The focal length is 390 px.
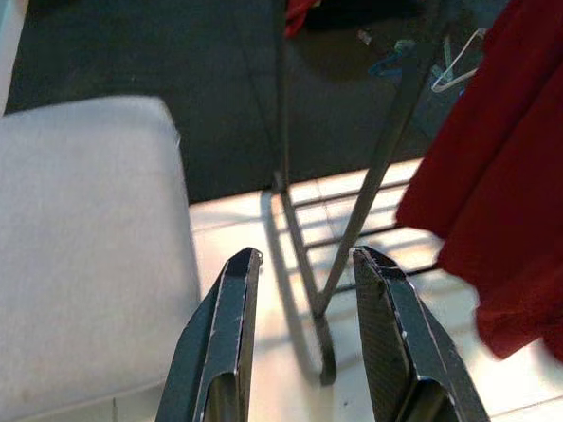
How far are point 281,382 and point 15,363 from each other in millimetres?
507

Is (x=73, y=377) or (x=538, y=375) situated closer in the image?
(x=73, y=377)

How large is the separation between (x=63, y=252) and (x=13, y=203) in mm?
139

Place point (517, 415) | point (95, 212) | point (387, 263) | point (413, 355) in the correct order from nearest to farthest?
1. point (413, 355)
2. point (387, 263)
3. point (95, 212)
4. point (517, 415)

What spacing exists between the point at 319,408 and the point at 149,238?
50.9 cm

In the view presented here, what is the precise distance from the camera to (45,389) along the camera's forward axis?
0.50m

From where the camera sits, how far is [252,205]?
109.3cm

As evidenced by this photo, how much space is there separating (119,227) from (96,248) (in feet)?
0.16

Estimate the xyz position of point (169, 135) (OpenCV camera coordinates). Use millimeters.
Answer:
(-226, -153, 773)

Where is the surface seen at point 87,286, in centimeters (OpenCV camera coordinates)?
(-27.7, 10.8, 55.1)

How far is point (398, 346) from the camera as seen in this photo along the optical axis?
0.07 m

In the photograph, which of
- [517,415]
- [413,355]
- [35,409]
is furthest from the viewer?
[517,415]

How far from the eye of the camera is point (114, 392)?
1.686ft

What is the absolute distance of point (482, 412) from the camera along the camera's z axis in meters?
0.06

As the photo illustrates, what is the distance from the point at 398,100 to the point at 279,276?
27.89 inches

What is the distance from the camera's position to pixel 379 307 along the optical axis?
0.282 ft

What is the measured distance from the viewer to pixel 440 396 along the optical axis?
0.07 meters

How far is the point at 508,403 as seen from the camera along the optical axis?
82.8 centimetres

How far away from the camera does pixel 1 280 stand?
55.2 cm

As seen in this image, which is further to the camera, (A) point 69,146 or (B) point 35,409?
(A) point 69,146

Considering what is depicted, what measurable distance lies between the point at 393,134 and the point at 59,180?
574 millimetres

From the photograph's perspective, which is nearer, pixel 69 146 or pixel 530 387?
pixel 69 146

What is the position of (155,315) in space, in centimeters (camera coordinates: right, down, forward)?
(-17.6, 14.6, 54.0)
